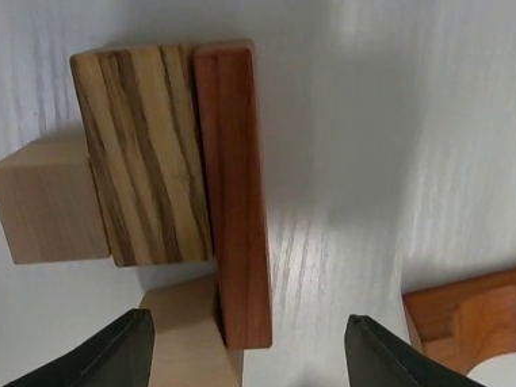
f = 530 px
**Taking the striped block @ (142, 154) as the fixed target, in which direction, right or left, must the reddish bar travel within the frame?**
left

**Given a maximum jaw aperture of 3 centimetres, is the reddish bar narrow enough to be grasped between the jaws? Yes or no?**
Yes

